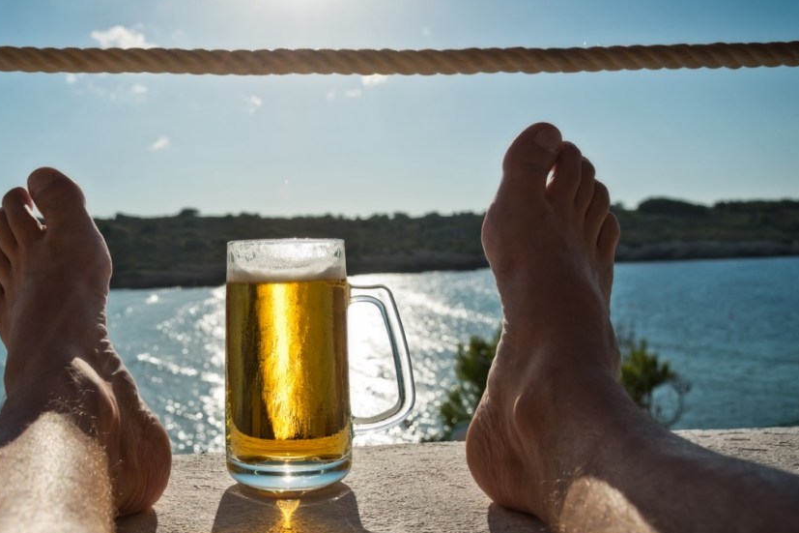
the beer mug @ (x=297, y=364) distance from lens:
57.2 cm
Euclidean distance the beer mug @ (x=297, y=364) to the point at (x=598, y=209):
39.3 cm
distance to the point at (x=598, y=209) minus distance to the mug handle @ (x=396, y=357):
16.6 cm
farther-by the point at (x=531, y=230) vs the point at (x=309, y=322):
17.7 cm
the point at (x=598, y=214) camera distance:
83.1 cm
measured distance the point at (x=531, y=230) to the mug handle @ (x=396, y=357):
17.6 cm
